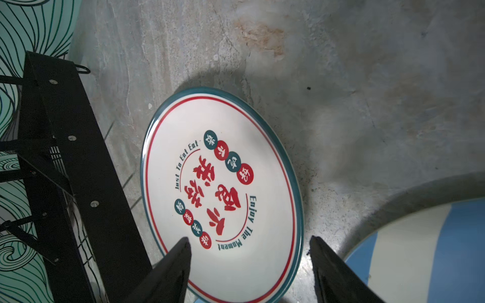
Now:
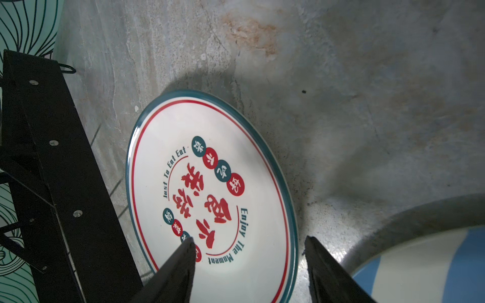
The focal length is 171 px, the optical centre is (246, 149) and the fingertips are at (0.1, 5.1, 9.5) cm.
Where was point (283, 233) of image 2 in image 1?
[290, 218]
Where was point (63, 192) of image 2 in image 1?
[81, 183]
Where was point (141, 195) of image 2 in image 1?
[154, 187]
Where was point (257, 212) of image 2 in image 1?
[265, 199]
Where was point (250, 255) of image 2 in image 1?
[258, 240]
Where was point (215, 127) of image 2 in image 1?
[226, 121]
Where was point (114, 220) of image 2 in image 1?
[127, 212]
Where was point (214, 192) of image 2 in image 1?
[224, 182]
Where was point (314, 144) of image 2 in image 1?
[317, 135]
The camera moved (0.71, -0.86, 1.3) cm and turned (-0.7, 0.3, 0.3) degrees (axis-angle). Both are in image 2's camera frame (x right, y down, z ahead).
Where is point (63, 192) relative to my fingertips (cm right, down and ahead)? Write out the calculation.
In image 1: (81, 183)
Lens distortion: small
Corrected for the turn = (81, 183) rotated by (0.7, -0.3, -0.3) degrees = (80, 182)
Disparity in x = 80 - 63 = 17 px
Pixels from centre = 80 - 246 = -166 px
Depth = (focal length × move right - pixels from centre × move ahead) / disparity = (171 × 0.71 - (-166) × 1.3) / 17 = (121.41 - (-215.8)) / 17 = 337.21 / 17 = 19.8 cm
Right of the camera ≈ -21.4 cm
Down from the camera ≈ 4.6 cm
Offset = (right, down, depth) - fingertips = (-21.4, 4.6, 19.8) - (0.1, 5.1, 9.5) = (-21.5, -0.5, 10.3) cm
Between the fingers? no
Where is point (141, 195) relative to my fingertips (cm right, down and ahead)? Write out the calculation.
In image 1: (154, 187)
Lens distortion: small
Corrected for the turn = (154, 187) rotated by (0.7, -0.3, -0.3) degrees = (153, 185)
Disparity in x = 153 - 141 = 12 px
Pixels from centre = 153 - 246 = -93 px
Depth = (focal length × move right - pixels from centre × move ahead) / disparity = (171 × 0.71 - (-93) × 1.3) / 12 = (121.41 - (-120.9)) / 12 = 242.31 / 12 = 20.2 cm
Right of the camera ≈ -12.6 cm
Down from the camera ≈ 5.1 cm
Offset = (right, down, depth) - fingertips = (-12.6, 5.1, 20.2) - (0.1, 5.1, 9.5) = (-12.7, 0.0, 10.7) cm
Between the fingers? no
